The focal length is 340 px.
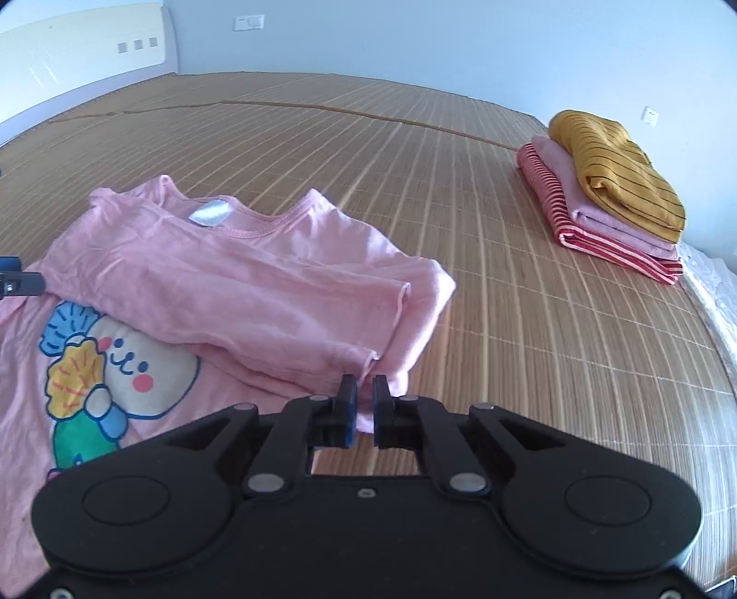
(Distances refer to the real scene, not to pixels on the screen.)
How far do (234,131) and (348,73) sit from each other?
1191 mm

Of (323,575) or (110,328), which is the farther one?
(110,328)

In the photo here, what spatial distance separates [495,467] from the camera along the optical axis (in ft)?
0.220

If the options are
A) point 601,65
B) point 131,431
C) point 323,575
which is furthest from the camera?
point 601,65

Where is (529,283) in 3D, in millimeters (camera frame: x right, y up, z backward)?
(143, 17, -277)

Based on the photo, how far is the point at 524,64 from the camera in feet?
3.817

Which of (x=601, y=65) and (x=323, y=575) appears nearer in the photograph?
(x=323, y=575)

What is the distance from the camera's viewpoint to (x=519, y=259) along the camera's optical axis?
301 millimetres

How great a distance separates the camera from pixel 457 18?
1.098m

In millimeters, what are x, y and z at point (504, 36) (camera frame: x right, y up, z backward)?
(625, 1202, -1100)

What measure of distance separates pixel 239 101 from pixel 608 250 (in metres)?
0.834

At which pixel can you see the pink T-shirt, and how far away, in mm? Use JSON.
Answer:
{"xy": [230, 276], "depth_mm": 229}

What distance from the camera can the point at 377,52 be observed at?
1.289 metres

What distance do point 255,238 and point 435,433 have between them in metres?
0.236

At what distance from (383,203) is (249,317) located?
0.675 ft

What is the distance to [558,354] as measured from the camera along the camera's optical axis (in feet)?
0.725

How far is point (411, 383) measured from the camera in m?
0.194

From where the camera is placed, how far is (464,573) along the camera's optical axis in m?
0.036
